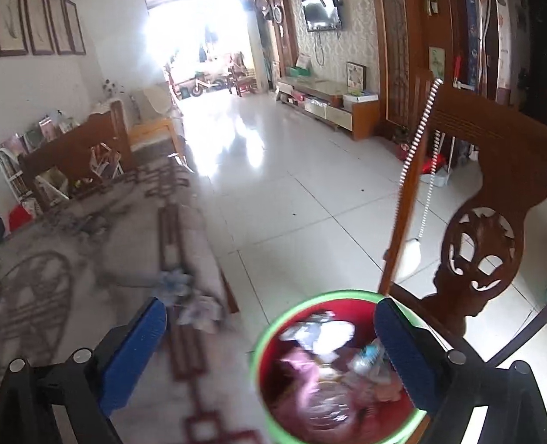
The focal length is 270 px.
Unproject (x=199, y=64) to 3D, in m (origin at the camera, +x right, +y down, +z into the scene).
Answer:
(-1.445, -3.125, 4.501)

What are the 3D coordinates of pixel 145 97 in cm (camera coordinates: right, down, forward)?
(-154.6, -152.3, 274.1)

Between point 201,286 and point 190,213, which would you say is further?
point 190,213

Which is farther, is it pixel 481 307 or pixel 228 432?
pixel 481 307

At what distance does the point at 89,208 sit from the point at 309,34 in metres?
3.491

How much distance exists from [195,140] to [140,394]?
310.5 centimetres

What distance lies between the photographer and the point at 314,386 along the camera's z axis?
284mm

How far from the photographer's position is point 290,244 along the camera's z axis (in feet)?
4.744

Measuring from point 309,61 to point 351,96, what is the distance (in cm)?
139.1

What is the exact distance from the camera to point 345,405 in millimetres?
253

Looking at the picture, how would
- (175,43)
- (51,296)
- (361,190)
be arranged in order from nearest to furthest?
(51,296)
(361,190)
(175,43)

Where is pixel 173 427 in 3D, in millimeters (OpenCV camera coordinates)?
(-98, 202, 192)

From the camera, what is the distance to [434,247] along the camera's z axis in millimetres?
1261

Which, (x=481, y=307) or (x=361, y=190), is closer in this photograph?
(x=481, y=307)

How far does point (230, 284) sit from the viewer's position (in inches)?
50.51

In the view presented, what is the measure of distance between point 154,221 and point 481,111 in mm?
596

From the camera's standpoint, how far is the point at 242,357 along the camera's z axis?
271 mm

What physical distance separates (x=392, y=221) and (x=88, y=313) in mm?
1513

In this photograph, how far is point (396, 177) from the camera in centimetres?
180.8

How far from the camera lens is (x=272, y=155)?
2.353 m

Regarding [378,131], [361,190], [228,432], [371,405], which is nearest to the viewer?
[228,432]

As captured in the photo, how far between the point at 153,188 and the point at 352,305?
0.492 m

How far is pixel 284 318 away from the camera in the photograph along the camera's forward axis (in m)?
0.366
